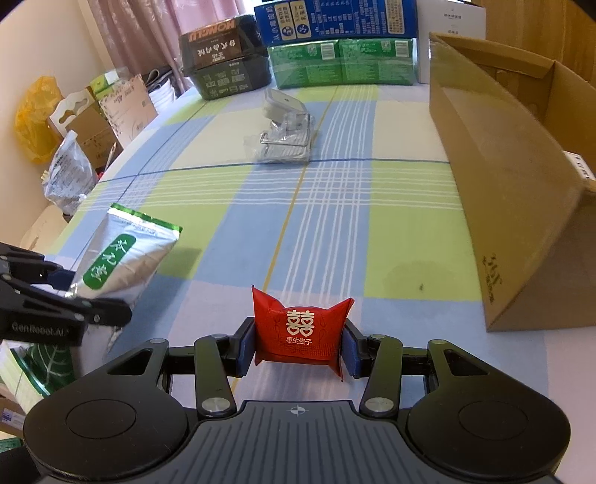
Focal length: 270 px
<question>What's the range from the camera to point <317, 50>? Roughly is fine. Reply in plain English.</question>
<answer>Point <317, 50> is at a depth of 389 mm.</answer>
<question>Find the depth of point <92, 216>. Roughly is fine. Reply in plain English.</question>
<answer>The distance between the lens and point <92, 216> is 351 mm.</answer>
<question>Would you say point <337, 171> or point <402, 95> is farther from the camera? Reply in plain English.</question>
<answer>Given point <337, 171> and point <402, 95>, the farther one from the lens is point <402, 95>.</answer>
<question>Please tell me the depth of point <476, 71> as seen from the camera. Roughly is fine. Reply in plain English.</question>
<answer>Along the camera's viewing axis, point <476, 71> is 133 mm out.</answer>
